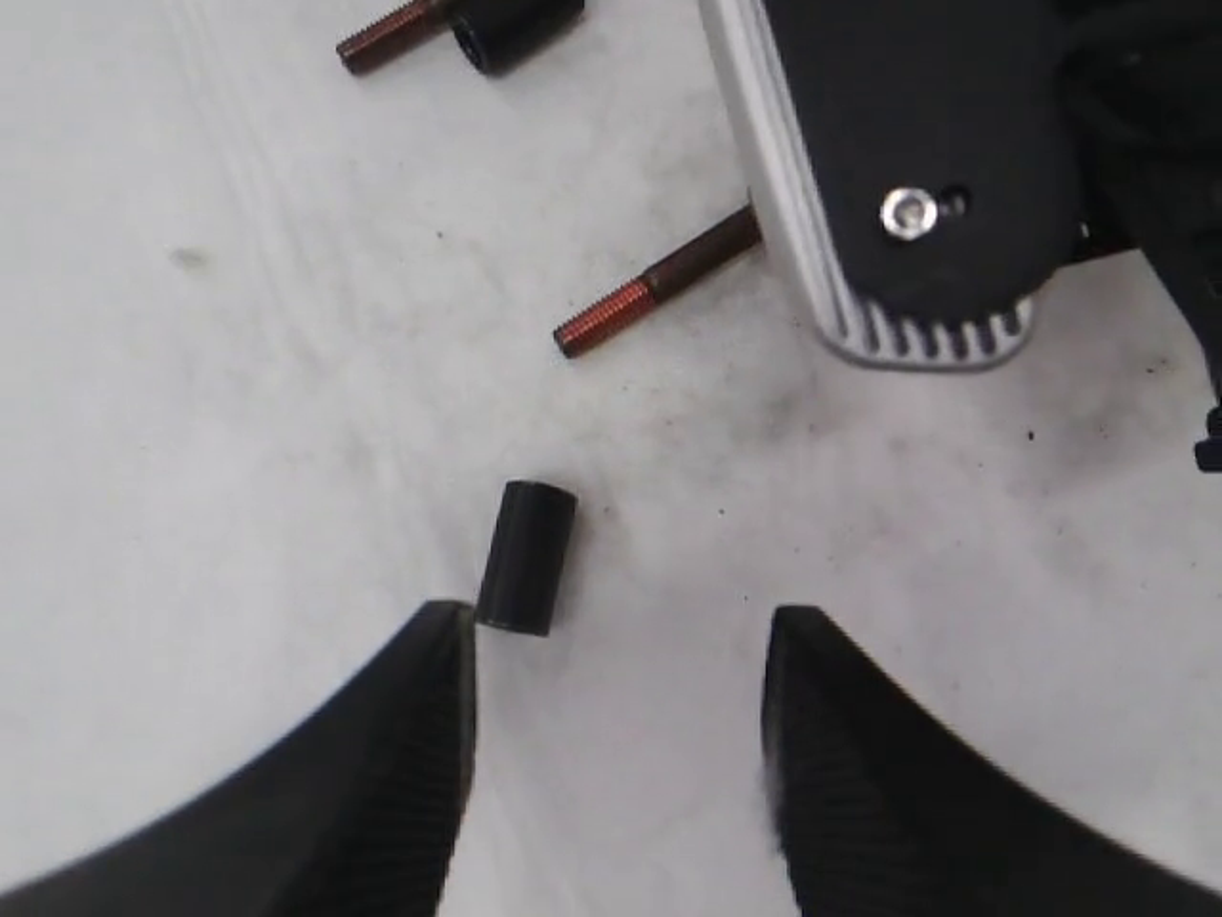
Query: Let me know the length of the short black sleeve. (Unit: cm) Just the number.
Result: 3.4
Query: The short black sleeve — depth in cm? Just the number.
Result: 21.3
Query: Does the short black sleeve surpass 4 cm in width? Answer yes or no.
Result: no
